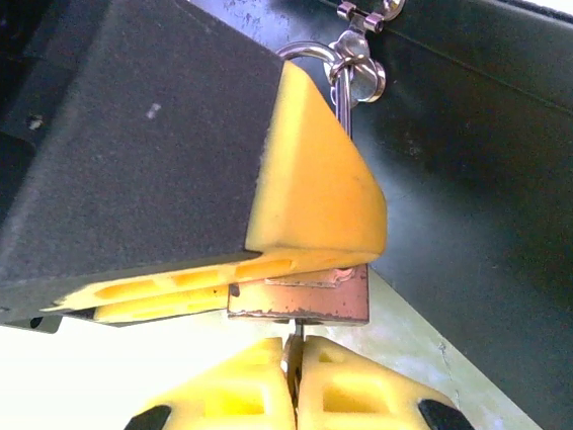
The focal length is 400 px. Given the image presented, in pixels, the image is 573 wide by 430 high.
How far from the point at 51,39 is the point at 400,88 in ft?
0.304

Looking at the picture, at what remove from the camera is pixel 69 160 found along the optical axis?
5.3 cm

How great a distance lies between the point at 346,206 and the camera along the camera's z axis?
0.073m

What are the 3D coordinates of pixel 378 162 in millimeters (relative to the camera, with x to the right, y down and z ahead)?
(32, -18, 138)

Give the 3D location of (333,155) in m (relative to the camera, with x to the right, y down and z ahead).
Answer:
(0.009, -0.011, 0.071)

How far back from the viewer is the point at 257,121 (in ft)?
0.202

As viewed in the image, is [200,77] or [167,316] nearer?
[200,77]

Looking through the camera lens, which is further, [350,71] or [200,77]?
[350,71]

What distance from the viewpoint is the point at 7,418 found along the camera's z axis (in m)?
0.186

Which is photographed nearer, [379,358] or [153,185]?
[153,185]

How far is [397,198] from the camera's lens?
0.137 m

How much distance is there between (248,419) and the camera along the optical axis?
0.060 metres

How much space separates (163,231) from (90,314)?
43 mm

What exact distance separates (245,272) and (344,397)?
0.099 feet

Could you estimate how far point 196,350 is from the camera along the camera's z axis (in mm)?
194

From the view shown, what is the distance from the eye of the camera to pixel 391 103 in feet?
0.407

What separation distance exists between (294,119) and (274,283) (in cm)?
3.3
